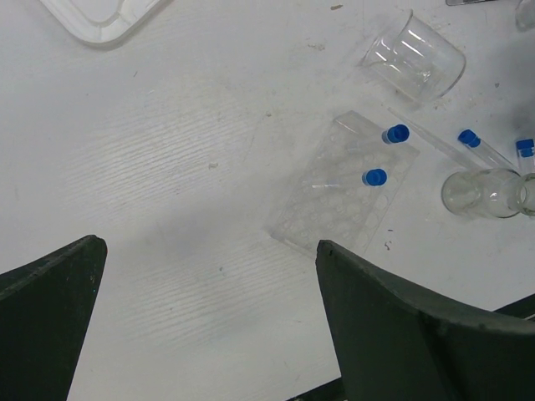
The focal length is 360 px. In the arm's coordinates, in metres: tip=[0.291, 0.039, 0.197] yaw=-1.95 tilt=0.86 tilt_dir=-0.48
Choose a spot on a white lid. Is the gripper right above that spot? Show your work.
White lid: at (99, 20)
Spot straight below the gripper: (194, 216)
Offset right in the image ≈ -0.086 m
Offset up in the image ≈ 0.175 m
Image right, in the arm's axes = (cos(yaw), sin(yaw)) = (cos(-1.95), sin(-1.95)) = (-0.370, -0.929)
Image up, in the arm's axes = (-sin(yaw), cos(yaw)) = (0.929, -0.370)
Move = offset right × image right + offset up × image up = -0.086 × (-0.370, -0.929) + 0.175 × (0.929, -0.370) = (0.194, 0.015) m
Target = tip + move = (0.291, 0.039) + (0.194, 0.015) = (0.485, 0.054) m
Length of the move = √(0.194² + 0.015²) = 0.195 m
Lined up (within 0.02 m)? 0.195 ≥ 0.02, so no
